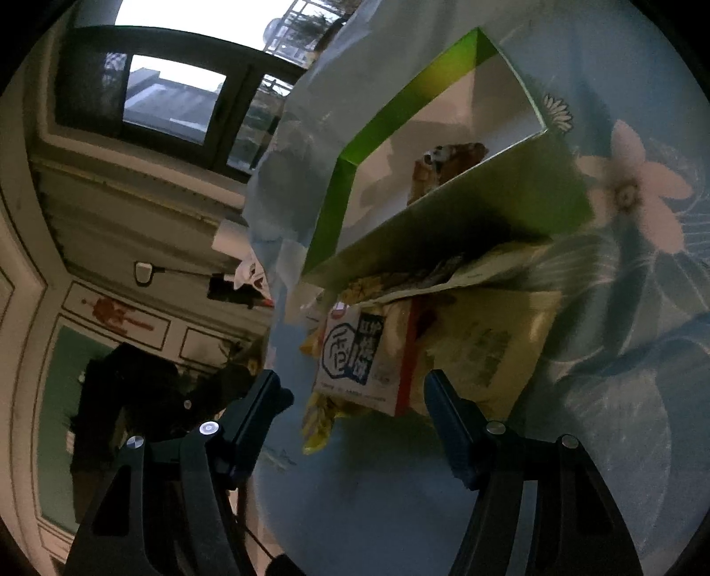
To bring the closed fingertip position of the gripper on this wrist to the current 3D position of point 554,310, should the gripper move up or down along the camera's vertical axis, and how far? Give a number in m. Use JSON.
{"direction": "up", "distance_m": 0.032}

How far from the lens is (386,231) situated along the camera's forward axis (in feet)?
0.56

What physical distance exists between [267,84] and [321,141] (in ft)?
2.65

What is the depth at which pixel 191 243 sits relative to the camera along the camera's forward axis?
4.508 ft

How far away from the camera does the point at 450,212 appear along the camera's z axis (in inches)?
5.43

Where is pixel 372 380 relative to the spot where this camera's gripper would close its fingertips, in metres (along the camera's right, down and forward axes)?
(0.010, 0.012, 0.035)

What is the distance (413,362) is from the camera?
0.15 m

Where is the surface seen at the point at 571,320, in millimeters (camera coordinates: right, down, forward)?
(108, 9, 104)

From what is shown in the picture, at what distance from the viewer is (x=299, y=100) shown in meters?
0.43

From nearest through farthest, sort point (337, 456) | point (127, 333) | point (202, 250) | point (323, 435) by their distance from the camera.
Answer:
point (323, 435)
point (337, 456)
point (202, 250)
point (127, 333)

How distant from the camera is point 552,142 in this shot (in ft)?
0.24

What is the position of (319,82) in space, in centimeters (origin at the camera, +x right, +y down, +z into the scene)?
(-6.3, -41.1, 38.8)

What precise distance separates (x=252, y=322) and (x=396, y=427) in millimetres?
2275

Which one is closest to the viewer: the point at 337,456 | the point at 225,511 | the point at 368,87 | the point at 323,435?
the point at 225,511

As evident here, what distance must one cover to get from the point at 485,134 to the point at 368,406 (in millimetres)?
249

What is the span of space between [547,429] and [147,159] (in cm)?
169.4

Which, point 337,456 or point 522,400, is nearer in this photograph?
point 522,400

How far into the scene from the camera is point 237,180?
4.218ft

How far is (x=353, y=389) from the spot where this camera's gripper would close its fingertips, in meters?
0.05

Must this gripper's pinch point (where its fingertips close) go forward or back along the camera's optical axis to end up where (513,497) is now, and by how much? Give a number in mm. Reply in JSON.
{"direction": "back", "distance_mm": 84}

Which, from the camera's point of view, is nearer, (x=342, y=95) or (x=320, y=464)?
(x=320, y=464)

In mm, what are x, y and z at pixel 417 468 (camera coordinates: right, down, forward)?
(41, 108, 151)

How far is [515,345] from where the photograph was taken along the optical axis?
0.12 m

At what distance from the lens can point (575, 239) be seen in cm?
11.0

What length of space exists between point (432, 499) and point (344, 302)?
17.2 cm

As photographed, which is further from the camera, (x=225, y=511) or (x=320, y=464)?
(x=320, y=464)

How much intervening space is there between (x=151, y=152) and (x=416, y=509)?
1.72 m
